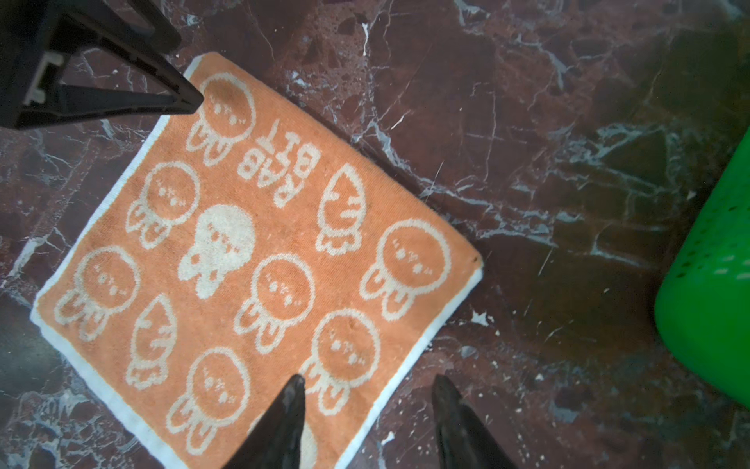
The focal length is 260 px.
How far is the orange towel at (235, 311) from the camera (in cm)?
17.9
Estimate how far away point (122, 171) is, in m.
0.222
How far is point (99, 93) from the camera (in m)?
0.133
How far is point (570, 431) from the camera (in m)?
0.174
